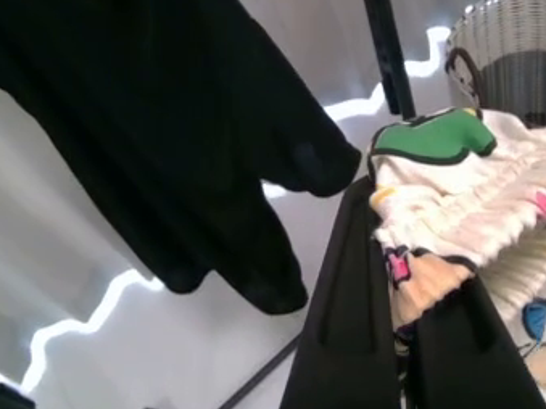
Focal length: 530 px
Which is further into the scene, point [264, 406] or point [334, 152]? point [264, 406]
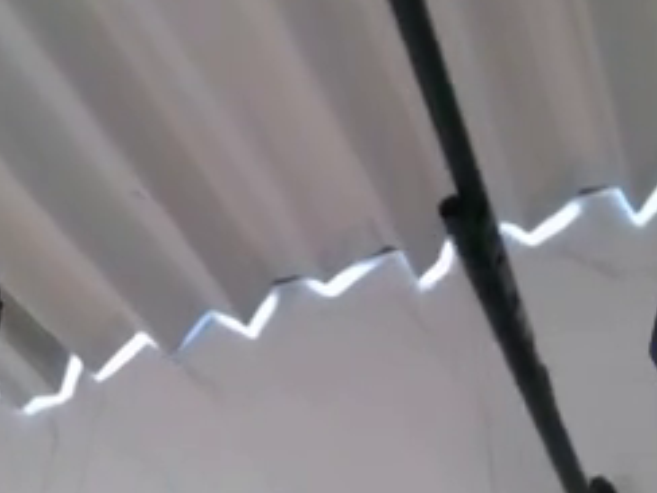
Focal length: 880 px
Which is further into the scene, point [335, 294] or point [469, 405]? point [335, 294]
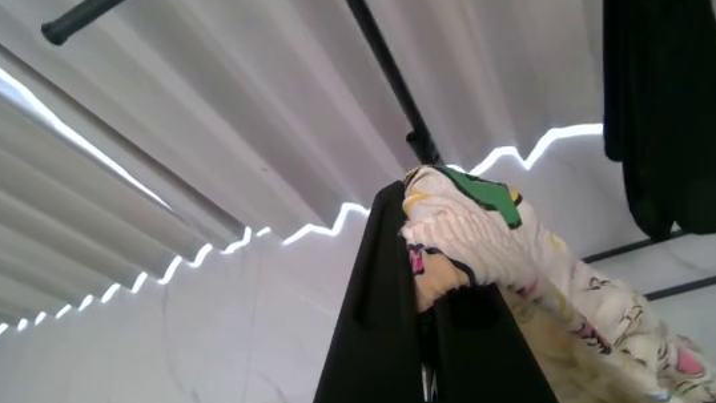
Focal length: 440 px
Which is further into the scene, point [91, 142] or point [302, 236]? point [302, 236]
